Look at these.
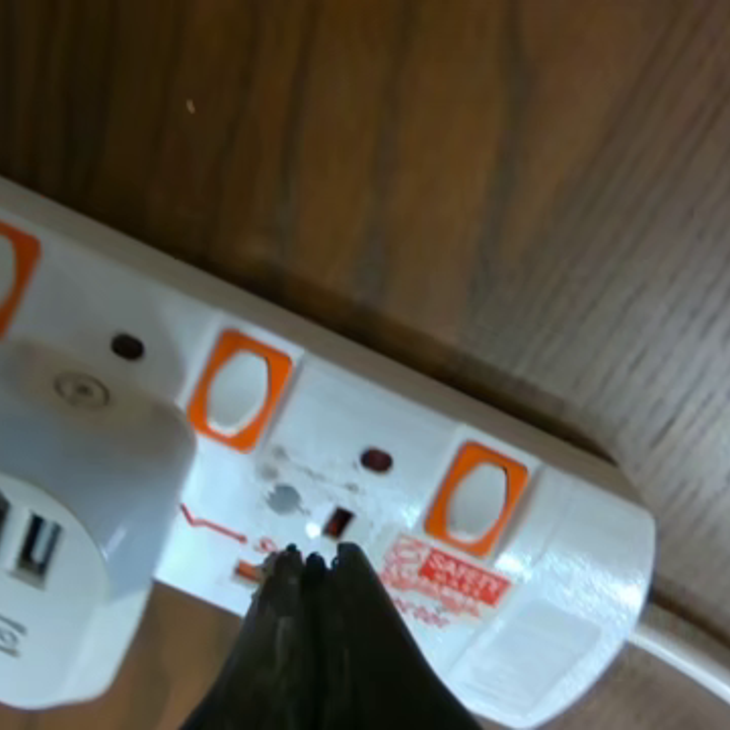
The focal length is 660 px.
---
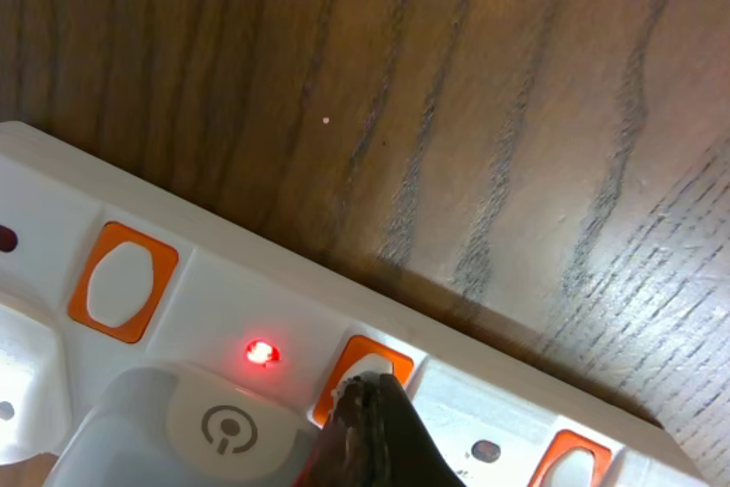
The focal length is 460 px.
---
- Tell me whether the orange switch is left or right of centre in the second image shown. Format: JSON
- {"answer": "left"}
